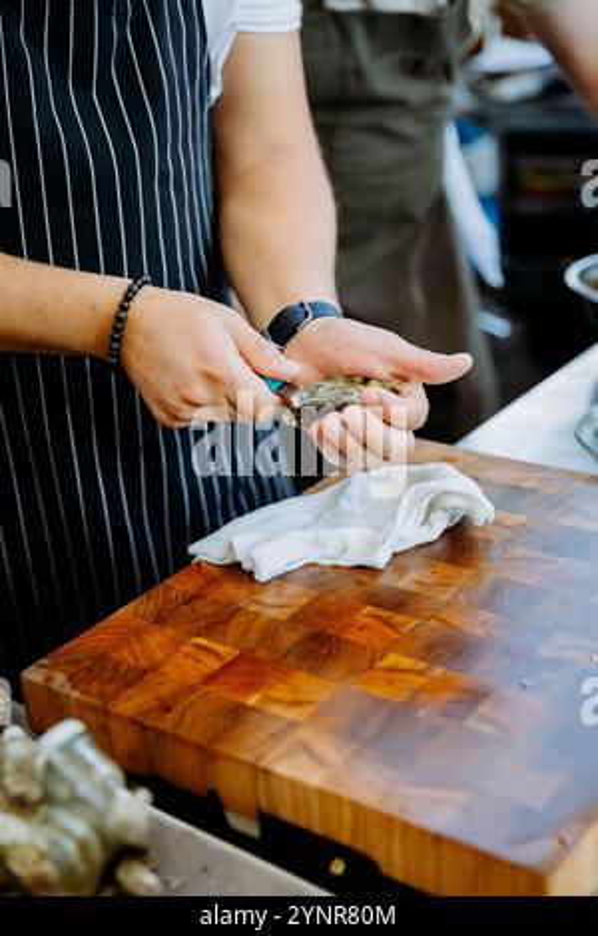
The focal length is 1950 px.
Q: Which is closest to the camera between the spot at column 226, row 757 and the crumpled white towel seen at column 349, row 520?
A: The closer one is the spot at column 226, row 757.
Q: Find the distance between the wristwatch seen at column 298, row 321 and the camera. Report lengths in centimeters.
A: That's 169.1 cm.
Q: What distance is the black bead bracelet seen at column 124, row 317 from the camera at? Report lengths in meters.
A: Maybe 1.556 m.
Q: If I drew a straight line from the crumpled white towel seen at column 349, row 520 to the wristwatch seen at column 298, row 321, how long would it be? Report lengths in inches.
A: approx 7.6 in
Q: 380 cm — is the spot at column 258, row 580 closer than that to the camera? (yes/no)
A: yes
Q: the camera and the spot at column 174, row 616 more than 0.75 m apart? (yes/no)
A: yes
